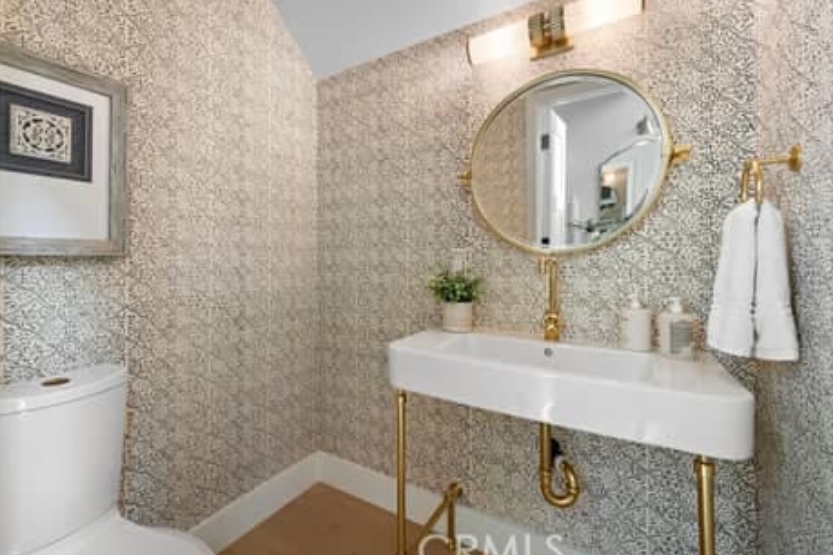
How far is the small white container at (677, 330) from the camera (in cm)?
109.3
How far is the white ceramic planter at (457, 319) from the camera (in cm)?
142.0
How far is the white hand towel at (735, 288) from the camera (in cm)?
86.9
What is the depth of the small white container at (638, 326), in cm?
115.2
